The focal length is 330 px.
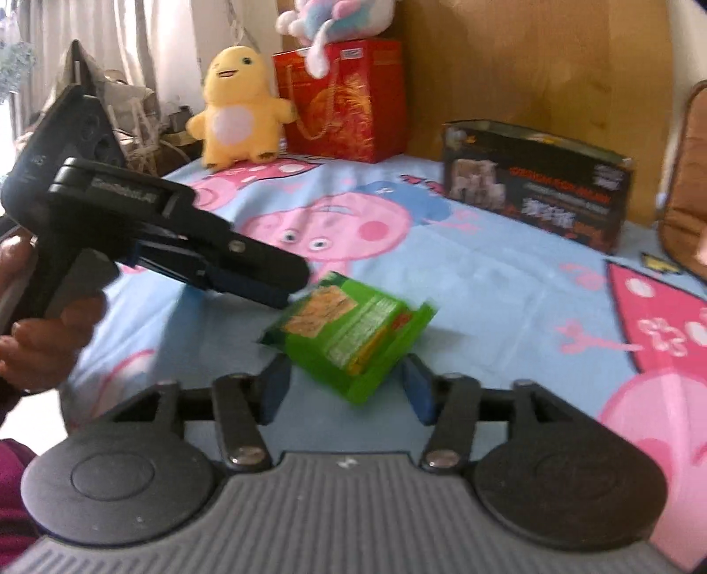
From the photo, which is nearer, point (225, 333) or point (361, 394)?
point (361, 394)

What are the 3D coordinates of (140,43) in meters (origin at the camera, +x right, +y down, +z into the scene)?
(-0.664, -0.770, 0.686)

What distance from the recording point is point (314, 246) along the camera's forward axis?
0.877 feet

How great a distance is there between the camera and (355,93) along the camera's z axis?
416 mm

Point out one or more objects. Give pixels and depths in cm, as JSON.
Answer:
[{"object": "green snack packet", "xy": [349, 331], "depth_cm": 15.8}, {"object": "yellow plush", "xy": [238, 111], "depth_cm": 44.8}, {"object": "dark open-topped box", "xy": [534, 185], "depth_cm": 25.3}, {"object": "red gift bag", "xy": [344, 97], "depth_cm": 42.8}]

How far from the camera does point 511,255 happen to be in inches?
9.16

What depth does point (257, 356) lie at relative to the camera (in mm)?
175

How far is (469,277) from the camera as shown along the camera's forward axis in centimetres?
21.4

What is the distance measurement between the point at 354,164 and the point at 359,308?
337 mm

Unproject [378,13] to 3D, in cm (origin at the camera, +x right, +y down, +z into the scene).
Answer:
(4.6, -37.8, 34.8)

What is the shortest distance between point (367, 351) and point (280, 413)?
52 millimetres

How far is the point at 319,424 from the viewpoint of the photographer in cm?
14.0

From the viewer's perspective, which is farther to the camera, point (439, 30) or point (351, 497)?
point (439, 30)

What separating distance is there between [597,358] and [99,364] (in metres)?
0.315

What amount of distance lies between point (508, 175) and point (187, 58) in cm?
79.4

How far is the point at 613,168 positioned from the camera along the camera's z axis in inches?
7.48

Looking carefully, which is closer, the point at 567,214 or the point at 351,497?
the point at 351,497

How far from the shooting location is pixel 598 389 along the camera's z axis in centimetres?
12.6
